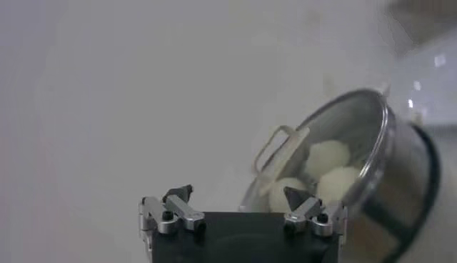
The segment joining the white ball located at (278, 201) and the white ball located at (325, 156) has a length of 118 millimetres.
